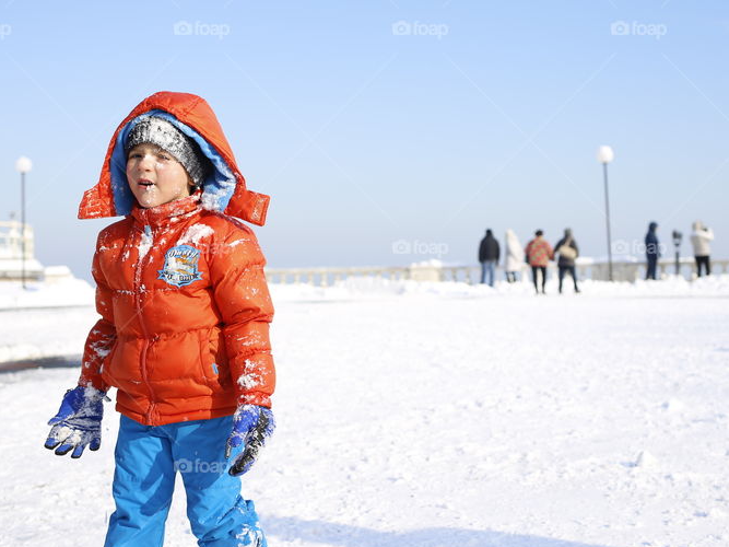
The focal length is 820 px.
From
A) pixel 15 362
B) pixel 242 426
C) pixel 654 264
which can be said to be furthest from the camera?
pixel 654 264

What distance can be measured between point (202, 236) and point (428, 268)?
31.0 m

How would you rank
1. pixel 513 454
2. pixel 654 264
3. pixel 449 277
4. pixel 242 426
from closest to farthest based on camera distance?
pixel 242 426
pixel 513 454
pixel 654 264
pixel 449 277

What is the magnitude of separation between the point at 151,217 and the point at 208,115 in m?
0.36

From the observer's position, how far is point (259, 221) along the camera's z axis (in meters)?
2.51

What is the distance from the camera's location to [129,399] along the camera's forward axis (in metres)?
2.39

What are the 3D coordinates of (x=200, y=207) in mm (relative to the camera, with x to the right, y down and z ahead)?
(-497, -201, 2511)

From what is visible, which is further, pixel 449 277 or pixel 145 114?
pixel 449 277

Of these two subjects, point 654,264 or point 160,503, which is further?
point 654,264

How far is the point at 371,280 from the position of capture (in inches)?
1148

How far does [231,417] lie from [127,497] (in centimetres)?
36

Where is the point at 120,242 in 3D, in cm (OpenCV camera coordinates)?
(-73, -9, 248)

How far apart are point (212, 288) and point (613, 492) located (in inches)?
88.2

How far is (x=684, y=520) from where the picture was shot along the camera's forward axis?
328cm

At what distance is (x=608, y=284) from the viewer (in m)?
25.6

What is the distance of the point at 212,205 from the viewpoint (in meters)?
2.52

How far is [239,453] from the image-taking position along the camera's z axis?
2179 millimetres

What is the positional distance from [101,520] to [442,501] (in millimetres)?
1475

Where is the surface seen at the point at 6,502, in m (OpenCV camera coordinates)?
(-1.64, 1.05, 3.83)

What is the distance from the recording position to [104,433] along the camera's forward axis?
522 cm

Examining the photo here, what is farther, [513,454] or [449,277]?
[449,277]

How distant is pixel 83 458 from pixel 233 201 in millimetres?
2735

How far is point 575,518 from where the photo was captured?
132 inches
